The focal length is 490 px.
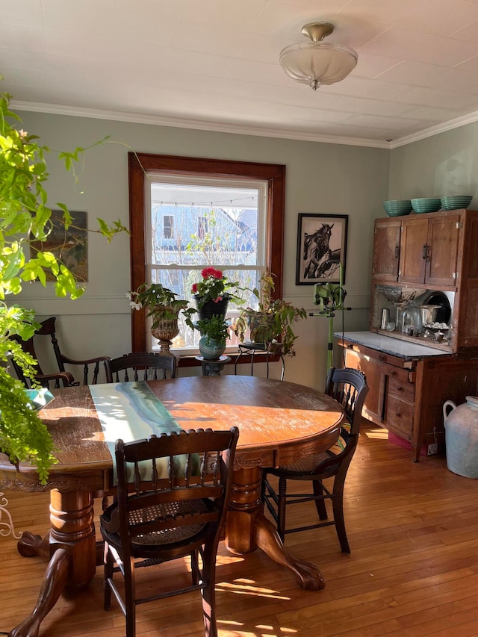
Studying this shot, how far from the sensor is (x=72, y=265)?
160 inches

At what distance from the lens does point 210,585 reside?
1.92m

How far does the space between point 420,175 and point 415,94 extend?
119cm

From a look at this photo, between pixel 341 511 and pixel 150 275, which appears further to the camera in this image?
pixel 150 275

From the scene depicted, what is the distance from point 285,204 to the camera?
15.1ft

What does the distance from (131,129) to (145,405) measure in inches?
102

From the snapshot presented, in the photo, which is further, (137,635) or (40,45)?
(40,45)

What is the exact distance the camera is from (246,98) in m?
3.55

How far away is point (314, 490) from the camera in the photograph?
2900 millimetres

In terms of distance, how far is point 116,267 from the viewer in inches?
165

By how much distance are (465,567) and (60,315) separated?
3.32m

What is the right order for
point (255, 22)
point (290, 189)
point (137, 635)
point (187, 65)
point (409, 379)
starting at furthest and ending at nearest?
point (290, 189)
point (409, 379)
point (187, 65)
point (255, 22)
point (137, 635)

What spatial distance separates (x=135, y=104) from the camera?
378cm

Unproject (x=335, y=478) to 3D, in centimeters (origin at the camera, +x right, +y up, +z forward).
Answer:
(51, -84, 257)

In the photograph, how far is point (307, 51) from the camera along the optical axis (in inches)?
96.4

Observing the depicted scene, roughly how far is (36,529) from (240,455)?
153 cm

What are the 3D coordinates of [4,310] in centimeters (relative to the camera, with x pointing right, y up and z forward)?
(-61, 2, 128)

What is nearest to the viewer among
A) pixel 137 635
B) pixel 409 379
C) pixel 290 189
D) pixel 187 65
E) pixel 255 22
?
pixel 137 635

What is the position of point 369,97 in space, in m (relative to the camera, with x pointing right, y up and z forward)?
(0.93, 1.59, 3.51)

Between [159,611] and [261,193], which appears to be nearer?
[159,611]

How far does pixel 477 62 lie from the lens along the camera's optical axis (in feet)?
9.36

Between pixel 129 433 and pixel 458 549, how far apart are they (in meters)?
1.93

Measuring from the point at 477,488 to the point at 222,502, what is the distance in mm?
2362
